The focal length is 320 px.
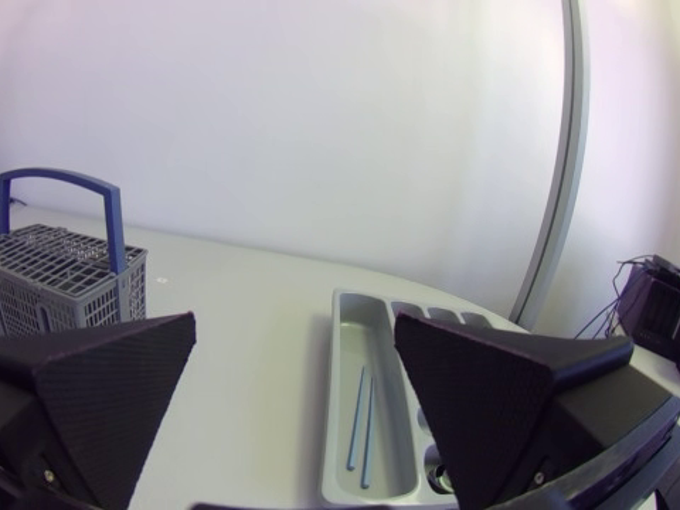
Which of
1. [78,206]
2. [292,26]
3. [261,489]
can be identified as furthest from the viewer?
[78,206]

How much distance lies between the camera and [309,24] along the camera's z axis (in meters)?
0.635

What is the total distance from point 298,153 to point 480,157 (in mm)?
485

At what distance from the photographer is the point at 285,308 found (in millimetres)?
539

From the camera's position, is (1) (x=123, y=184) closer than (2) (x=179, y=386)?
No

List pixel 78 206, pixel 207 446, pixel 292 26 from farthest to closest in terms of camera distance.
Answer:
pixel 78 206 → pixel 292 26 → pixel 207 446

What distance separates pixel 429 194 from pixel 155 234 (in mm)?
714

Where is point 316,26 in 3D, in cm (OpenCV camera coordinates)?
(-3.9, -55.3, 63.8)

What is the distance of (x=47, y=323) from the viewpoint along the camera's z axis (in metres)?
0.214

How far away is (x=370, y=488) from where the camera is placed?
240 mm

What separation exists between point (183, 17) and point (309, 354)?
83.6 cm

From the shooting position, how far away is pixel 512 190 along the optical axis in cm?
81.9

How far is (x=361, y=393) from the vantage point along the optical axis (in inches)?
14.57

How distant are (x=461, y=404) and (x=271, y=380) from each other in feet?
1.097

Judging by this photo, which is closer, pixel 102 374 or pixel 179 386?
pixel 102 374

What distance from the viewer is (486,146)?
77.3 cm

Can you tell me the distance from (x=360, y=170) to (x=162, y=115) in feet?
1.729

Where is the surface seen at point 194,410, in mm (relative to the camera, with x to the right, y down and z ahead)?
(-144, 164, 282)

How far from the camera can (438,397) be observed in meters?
0.078

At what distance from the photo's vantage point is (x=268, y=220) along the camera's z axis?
79.0 centimetres

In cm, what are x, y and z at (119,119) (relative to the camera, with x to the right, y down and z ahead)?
(-57.8, -36.1, 65.5)

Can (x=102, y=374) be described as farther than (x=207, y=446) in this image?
No

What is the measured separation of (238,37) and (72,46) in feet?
1.795
